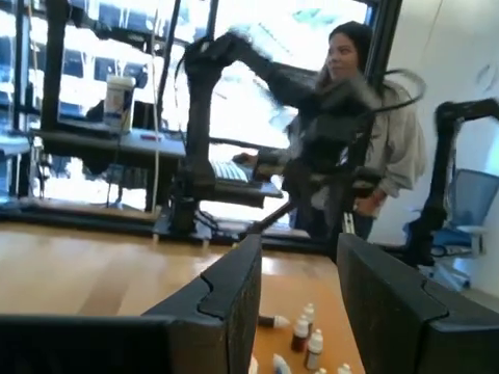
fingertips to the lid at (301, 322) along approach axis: 257 mm
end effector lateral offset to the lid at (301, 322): right 44 mm
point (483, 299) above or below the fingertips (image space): below
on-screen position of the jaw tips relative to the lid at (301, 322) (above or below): above
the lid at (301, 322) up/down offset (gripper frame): down 256 mm
